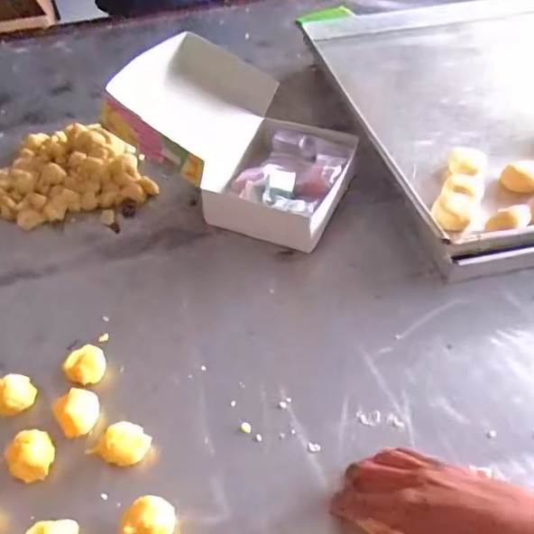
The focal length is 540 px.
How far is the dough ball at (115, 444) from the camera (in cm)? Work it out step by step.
Edge pixels: (139, 425), (108, 463)
True size ~ 3.6 cm
Size in pixels = sqrt((139 - 108)**2 + (463 - 425)**2) = 49 px
Depth = focal length * true size / size in pixels = 540 * 3.6 / 49 = 39.7 cm
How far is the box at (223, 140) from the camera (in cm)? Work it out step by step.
Edge pixels: (122, 68), (331, 217)
True size ~ 28.0 cm
Size in pixels = sqrt((331 - 122)**2 + (217 - 68)**2) = 257 px
Depth = focal length * true size / size in pixels = 540 * 28.0 / 257 = 58.8 cm
